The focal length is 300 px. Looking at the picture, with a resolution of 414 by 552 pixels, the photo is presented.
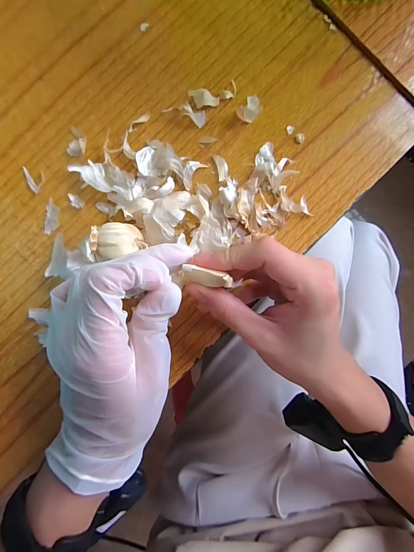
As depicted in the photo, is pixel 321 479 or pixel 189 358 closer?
pixel 189 358

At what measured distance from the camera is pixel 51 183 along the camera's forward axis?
252 mm

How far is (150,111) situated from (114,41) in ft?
0.218

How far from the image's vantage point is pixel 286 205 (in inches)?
9.94

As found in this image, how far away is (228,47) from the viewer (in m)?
0.257

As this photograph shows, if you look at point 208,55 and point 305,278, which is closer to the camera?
point 305,278

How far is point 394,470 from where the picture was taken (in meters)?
0.296

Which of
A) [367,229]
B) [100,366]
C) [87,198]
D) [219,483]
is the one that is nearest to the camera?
[100,366]

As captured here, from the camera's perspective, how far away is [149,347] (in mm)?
184

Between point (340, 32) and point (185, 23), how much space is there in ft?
0.433

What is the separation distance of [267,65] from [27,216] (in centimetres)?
23.8

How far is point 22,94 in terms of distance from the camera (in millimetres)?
253

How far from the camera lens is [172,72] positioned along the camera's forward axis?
256 mm

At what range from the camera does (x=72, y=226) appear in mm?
252

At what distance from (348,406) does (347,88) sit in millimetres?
261

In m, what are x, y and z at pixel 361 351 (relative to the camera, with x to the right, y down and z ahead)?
(0.211, 0.103, 0.413)

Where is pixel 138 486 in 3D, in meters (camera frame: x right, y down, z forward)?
(-0.060, 0.183, 0.264)

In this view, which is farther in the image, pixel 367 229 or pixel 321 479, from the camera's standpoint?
pixel 367 229

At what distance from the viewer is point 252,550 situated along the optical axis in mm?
300

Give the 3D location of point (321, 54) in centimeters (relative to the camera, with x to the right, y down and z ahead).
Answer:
(9.8, -18.9, 25.9)

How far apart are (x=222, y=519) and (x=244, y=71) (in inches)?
17.70

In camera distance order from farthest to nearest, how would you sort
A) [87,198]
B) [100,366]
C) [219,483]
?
[219,483], [87,198], [100,366]

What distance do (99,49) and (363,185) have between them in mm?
251
